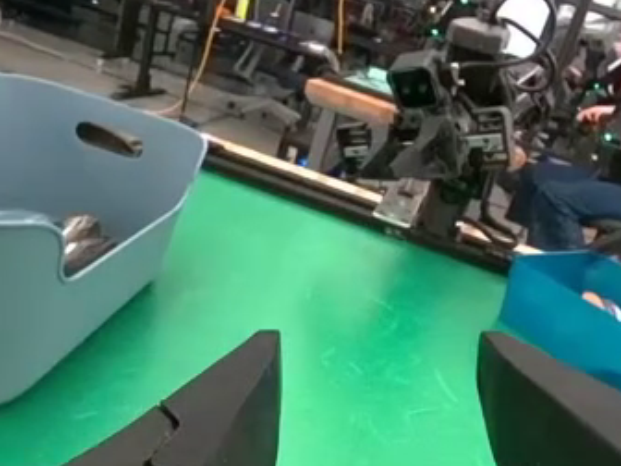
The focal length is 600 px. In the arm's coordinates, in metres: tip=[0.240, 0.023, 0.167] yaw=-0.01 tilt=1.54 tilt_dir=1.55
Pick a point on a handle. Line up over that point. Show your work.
Handle: at (117, 143)
Where the gripper would land: below the picture
Gap right in the picture ≈ -0.163 m
Gap up in the picture ≈ 0.392 m
Picture right, in the arm's axes = (cos(yaw), sin(yaw)) = (cos(-0.01), sin(-0.01)) = (1.000, -0.010)
Picture up, in the arm's axes = (-sin(yaw), cos(yaw)) = (0.010, 1.000)
Move = gap right * picture right + gap up * picture up = -0.163 * (1.000, -0.010) + 0.392 * (0.010, 1.000) = (-0.159, 0.394) m
New position = tip + move = (0.240, 0.023) + (-0.159, 0.394) = (0.081, 0.417) m
Distance to move = sqrt((-0.159)^2 + 0.394^2) = 0.425 m
Lined up before the move (within 0.02 m)? 0.425 >= 0.02, so no
